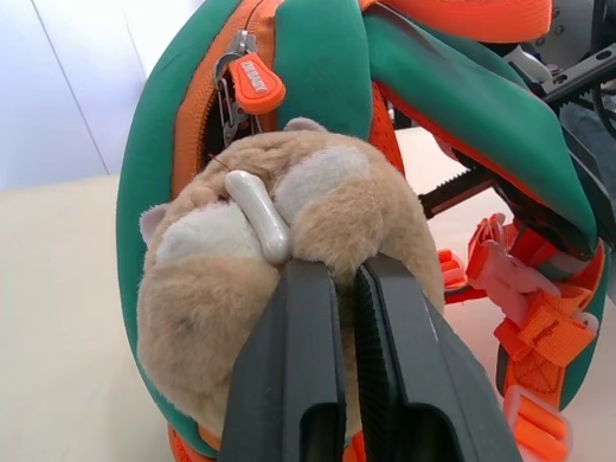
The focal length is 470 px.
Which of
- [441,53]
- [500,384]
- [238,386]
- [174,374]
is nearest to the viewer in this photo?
[238,386]

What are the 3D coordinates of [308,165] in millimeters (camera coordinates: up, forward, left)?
(15, 104, 0)

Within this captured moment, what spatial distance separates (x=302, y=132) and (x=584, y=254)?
4.33 inches

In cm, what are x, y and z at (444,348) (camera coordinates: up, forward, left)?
(-1.7, 6.7, -2.0)

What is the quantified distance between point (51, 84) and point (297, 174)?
0.864m

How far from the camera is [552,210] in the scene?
15.1cm

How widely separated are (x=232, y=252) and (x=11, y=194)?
0.833m

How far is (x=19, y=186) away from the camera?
742 mm

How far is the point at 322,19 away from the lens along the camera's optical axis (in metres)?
0.145

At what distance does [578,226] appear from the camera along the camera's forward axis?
0.148 metres

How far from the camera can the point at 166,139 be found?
0.148 m

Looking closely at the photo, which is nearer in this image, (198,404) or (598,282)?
(198,404)

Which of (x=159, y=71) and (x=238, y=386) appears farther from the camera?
(x=159, y=71)

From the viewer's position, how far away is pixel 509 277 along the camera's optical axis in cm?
19.1

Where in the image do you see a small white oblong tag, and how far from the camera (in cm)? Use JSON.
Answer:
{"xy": [260, 215], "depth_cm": 10.0}

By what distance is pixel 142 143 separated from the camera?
14.9 cm

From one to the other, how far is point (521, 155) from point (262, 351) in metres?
0.108

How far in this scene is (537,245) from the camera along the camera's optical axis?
0.592 ft
